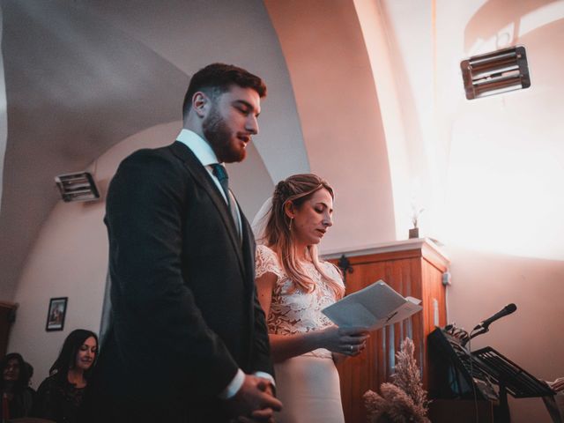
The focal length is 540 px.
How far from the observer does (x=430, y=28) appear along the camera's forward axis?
3.96 metres

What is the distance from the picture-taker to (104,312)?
602 centimetres

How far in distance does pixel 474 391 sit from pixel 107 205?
260 centimetres

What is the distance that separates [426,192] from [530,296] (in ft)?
3.68

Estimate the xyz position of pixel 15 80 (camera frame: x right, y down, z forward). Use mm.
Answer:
(-2808, -1378, 5672)

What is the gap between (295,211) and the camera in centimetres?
227

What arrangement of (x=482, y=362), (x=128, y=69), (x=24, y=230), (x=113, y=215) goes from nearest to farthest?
(x=113, y=215)
(x=482, y=362)
(x=128, y=69)
(x=24, y=230)

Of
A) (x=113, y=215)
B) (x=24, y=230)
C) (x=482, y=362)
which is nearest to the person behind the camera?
(x=113, y=215)

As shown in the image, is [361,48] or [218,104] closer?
[218,104]

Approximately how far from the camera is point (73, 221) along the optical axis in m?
6.82

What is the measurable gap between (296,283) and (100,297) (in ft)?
15.7

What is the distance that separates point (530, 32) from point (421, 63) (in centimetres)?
88

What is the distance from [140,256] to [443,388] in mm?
2808

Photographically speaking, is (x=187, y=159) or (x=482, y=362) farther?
(x=482, y=362)

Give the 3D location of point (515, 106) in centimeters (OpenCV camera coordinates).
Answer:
(183, -82, 421)

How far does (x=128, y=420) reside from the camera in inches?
44.2

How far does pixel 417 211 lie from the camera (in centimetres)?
405

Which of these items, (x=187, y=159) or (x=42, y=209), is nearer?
(x=187, y=159)

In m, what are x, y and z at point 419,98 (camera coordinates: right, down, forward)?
(1.10, -0.91, 4.30)

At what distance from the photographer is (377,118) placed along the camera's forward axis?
161 inches

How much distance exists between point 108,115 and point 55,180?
114cm

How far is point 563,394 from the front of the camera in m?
3.00

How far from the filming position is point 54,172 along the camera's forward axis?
22.2ft
